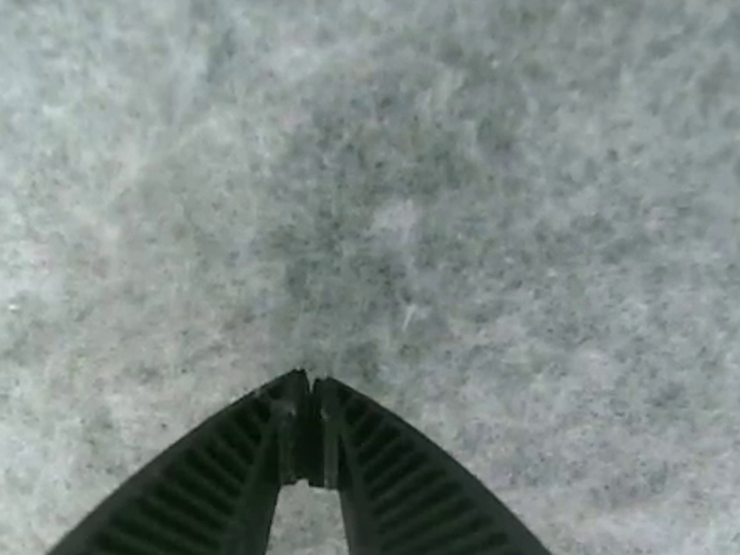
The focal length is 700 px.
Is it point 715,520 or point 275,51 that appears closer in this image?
point 275,51

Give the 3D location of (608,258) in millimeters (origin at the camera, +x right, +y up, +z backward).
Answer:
(45, 4, -135)

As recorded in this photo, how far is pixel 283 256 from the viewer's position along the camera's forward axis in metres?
0.131

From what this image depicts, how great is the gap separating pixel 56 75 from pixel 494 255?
8.4 cm

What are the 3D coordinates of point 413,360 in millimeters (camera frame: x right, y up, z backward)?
(8, -16, -138)

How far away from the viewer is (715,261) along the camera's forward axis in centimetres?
13.5

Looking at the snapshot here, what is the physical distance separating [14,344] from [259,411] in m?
0.053

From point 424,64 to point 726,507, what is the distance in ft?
0.356

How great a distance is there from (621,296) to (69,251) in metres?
0.104

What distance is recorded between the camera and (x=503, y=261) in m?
0.134

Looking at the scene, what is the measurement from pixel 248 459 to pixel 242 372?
3.0 cm

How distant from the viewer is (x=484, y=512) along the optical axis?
0.308ft

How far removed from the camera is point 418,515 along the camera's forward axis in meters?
0.096

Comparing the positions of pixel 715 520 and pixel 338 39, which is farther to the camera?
pixel 715 520

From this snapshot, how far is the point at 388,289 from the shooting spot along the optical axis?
0.439 feet

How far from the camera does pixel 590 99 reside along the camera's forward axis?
0.128m

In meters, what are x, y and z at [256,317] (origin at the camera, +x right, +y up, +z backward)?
(-0.022, -0.008, -0.134)

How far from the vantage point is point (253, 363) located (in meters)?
0.136

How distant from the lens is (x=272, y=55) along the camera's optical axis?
0.122 metres

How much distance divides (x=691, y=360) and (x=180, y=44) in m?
0.112
